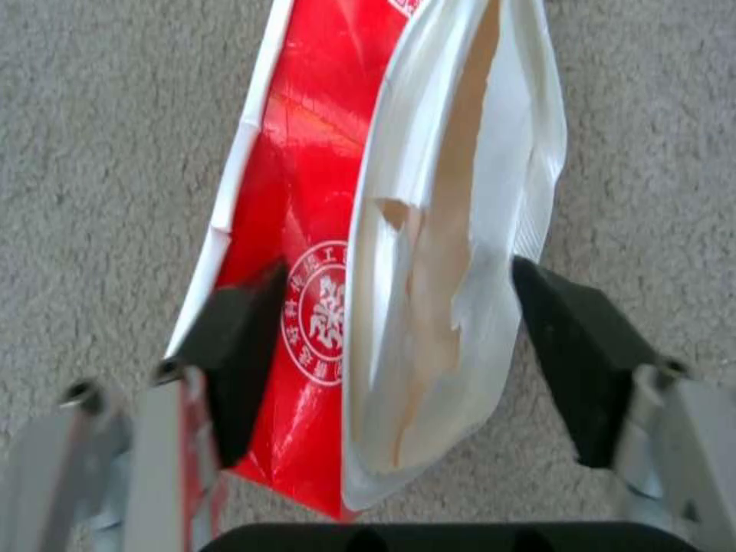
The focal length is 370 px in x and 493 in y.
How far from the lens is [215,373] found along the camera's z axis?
8.2 cm

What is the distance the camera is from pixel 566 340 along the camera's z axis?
0.323 feet

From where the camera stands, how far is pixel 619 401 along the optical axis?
0.084 m

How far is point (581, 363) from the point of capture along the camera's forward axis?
93 millimetres

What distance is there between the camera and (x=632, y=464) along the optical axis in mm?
82
